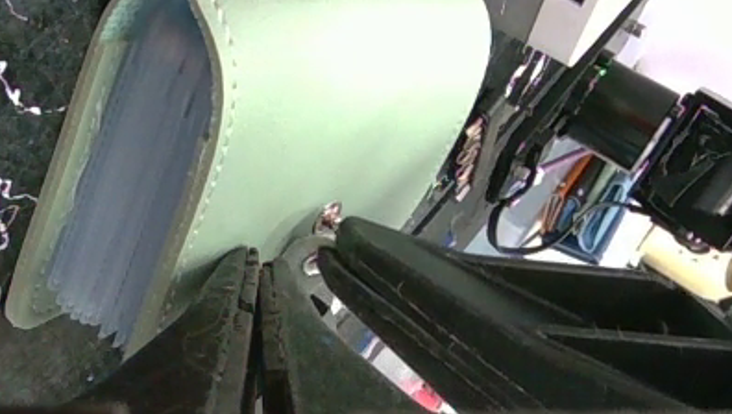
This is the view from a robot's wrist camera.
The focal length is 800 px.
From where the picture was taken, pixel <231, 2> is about 5 in away.
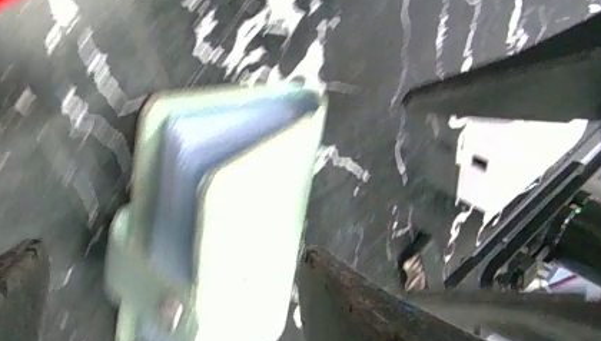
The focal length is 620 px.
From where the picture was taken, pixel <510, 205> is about 19 in away.
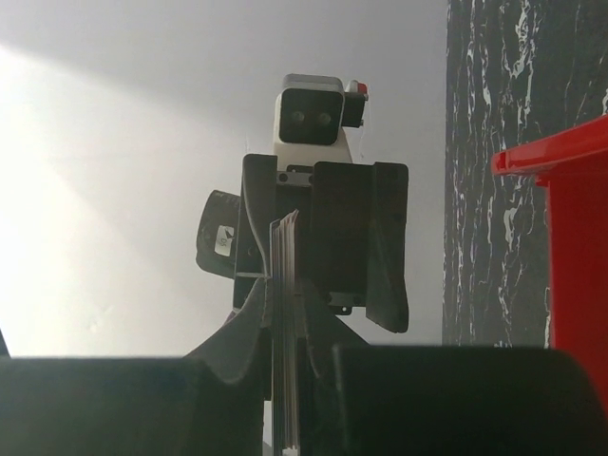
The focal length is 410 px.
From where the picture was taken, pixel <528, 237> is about 14 in away.
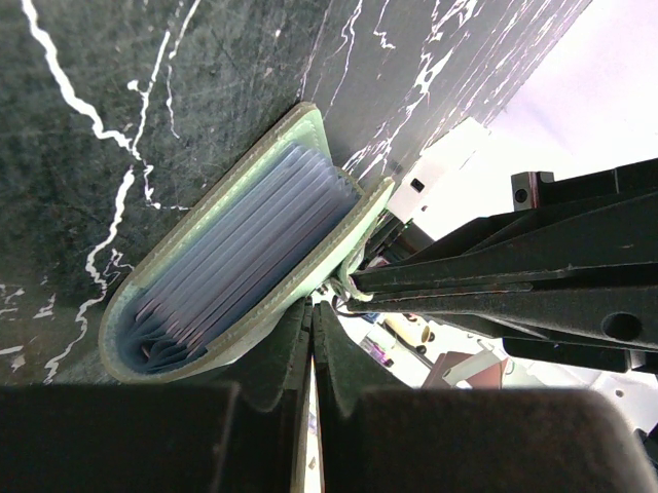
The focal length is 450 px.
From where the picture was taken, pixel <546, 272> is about 5 in away.
